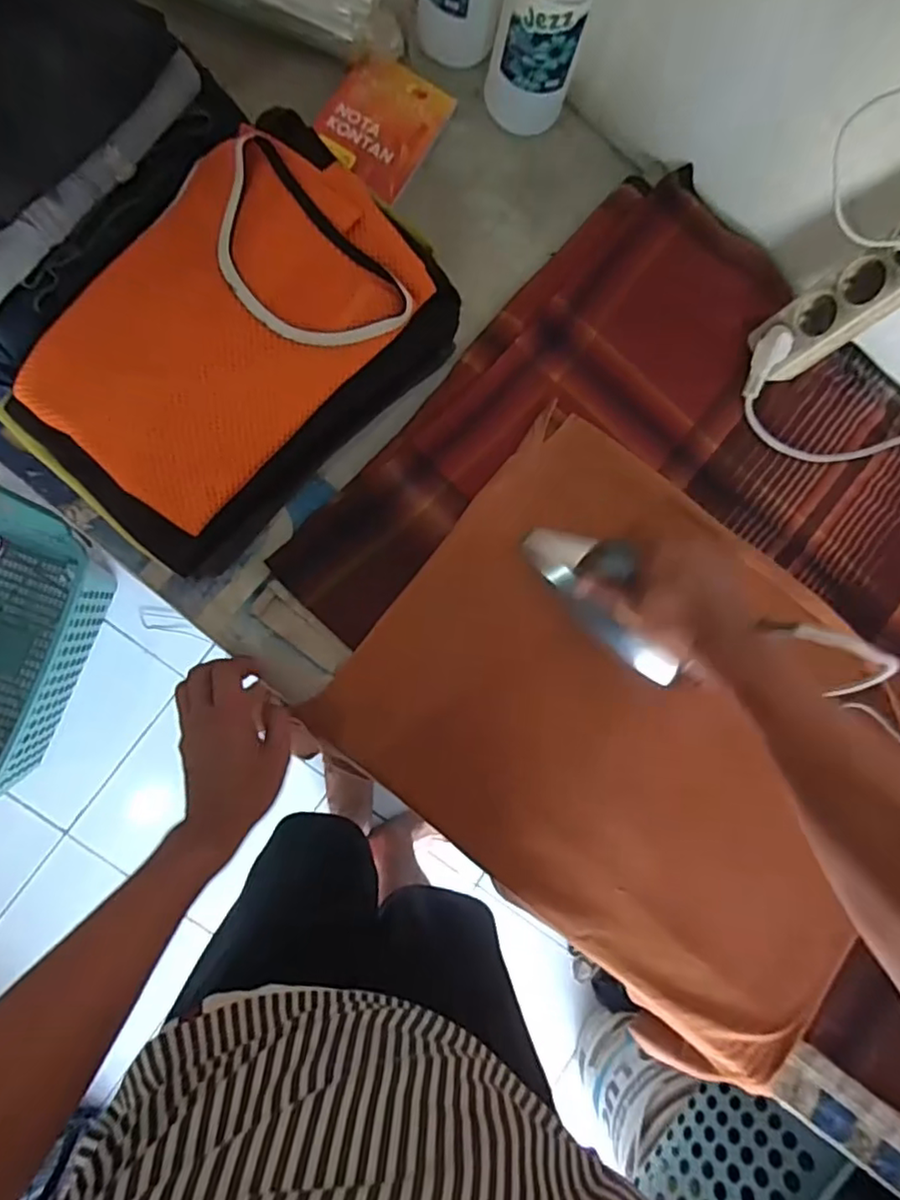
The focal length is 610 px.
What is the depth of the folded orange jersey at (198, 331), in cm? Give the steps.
Opposite edges: (357, 178), (100, 466)
True size ≈ 30.5 cm
Size in pixels = sqrt((357 - 100)^2 + (466 - 178)^2) = 386 px
Depth = focal length * true size / size in pixels = 610 * 30.5 / 386 = 48.2 cm
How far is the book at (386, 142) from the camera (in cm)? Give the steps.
Opposite edges: (442, 90), (372, 192)
True size ≈ 12.7 cm
Size in pixels = sqrt((442 - 372)^2 + (192 - 90)^2) = 124 px
Depth = focal length * true size / size in pixels = 610 * 12.7 / 124 = 62.5 cm
